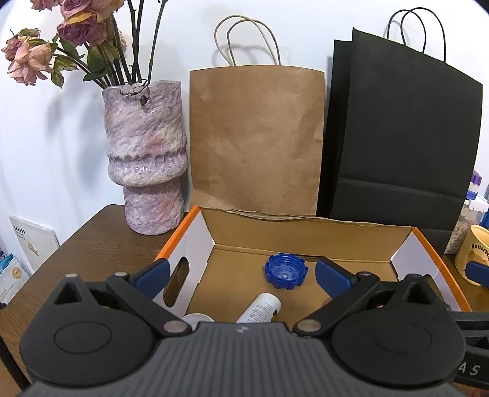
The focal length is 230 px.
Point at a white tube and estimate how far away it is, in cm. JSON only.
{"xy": [260, 308], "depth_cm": 21.0}
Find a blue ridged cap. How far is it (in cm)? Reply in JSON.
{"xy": [286, 272], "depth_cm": 27.0}
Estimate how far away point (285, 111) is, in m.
0.29
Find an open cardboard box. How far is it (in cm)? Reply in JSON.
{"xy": [306, 232], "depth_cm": 30.4}
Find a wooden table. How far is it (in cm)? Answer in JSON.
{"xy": [92, 244], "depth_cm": 32.1}
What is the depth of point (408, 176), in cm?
25.6
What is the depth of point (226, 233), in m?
0.32
